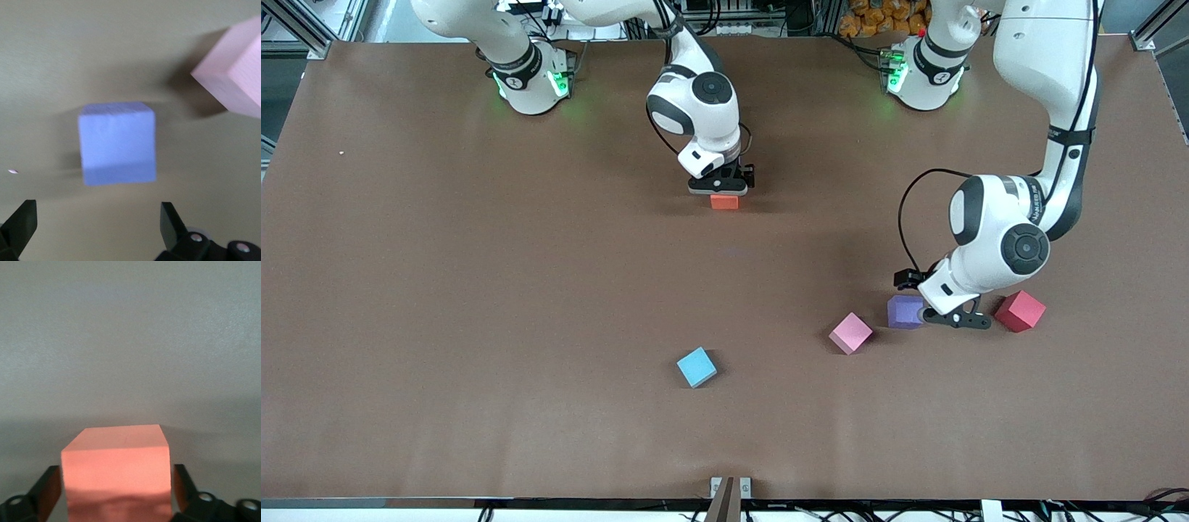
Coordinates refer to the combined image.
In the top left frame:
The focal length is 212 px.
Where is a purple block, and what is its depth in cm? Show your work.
Position in the image: (117, 143)
Endpoints: (80, 146), (155, 141)
Span in the image = sqrt((155 - 80)^2 + (146 - 141)^2) = 75 px
Actual span ≈ 5.8 cm
Distance = focal length * actual span / span in the image = 212 * 5.8 / 75 = 16.4 cm
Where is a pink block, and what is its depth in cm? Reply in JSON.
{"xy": [249, 65], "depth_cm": 14.7}
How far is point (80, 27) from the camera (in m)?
0.196
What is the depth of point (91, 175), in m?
0.168
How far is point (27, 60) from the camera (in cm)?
20.2
